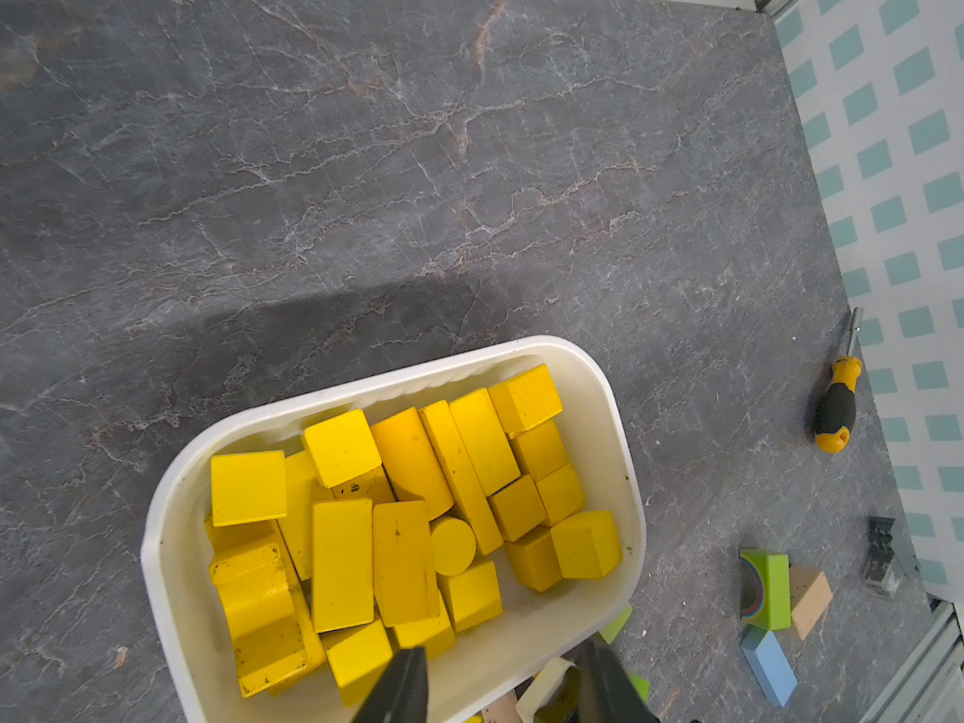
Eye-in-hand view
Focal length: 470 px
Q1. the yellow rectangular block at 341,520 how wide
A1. approx. 2.9 centimetres

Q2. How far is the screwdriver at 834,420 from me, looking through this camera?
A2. approx. 47.7 centimetres

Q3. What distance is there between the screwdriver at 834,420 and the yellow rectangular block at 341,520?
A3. approx. 48.3 centimetres

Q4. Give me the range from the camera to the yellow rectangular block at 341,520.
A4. approx. 24.7 centimetres

